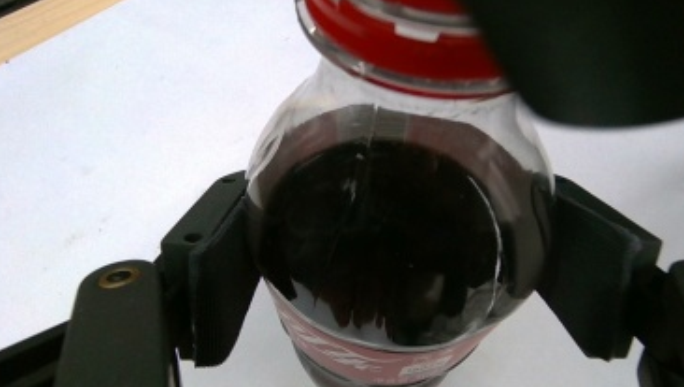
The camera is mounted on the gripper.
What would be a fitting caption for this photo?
A robotic gripper holds a bottle of dark soda above a white surface.

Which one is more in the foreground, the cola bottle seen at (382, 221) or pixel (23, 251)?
The cola bottle seen at (382, 221).

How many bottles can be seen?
There is one bottle.

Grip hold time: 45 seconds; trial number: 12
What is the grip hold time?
45 seconds

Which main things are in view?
Gripper, bottle, white surface

